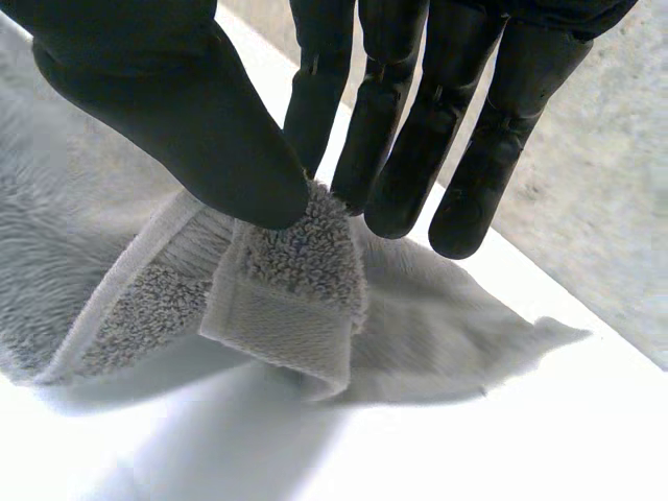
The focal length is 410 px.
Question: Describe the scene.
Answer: A black robotic hand is pinching the edge of a grey terry towel. The towel lies crumpled on a bright white surface. Beyond the surface's edge is a mottled beige-grey area that looks like a floor.

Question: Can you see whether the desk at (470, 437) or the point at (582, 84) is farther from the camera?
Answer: point at (582, 84)

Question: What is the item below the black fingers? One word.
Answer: Towel

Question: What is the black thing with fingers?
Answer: A robotic hand

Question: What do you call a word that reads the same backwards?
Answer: A palindrome

